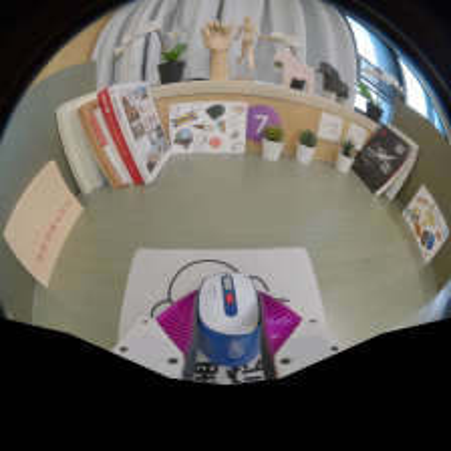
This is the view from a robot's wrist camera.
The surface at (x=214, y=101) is 0.149m above the table.
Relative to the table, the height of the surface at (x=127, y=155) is 0.077m.
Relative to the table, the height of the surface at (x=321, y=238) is 0.000m.
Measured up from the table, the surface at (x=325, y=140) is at 0.072m.
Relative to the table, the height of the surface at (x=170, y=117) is 0.111m.
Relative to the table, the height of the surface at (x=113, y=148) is 0.100m.
